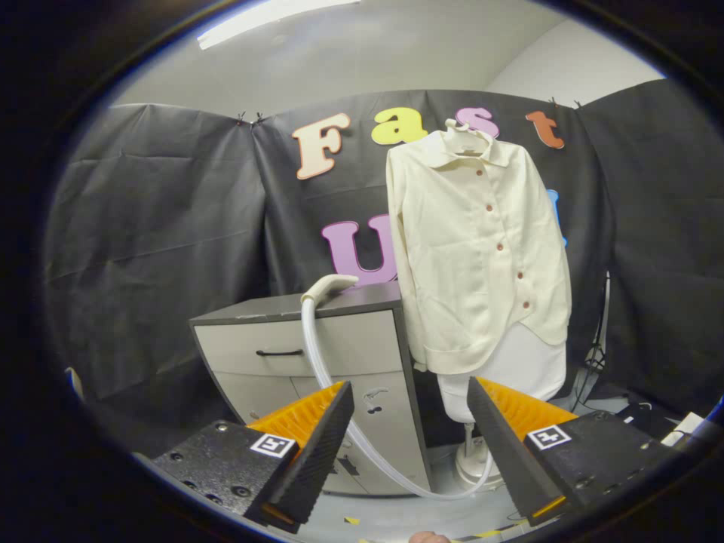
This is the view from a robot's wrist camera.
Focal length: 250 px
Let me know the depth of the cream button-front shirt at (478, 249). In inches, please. 18.7 in
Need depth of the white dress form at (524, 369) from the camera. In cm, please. 45.0 cm
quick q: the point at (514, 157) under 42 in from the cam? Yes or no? Yes
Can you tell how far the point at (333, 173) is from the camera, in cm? 95.2 cm
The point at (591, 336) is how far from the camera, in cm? 80.7 cm
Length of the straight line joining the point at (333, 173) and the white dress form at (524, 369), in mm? 1028 mm
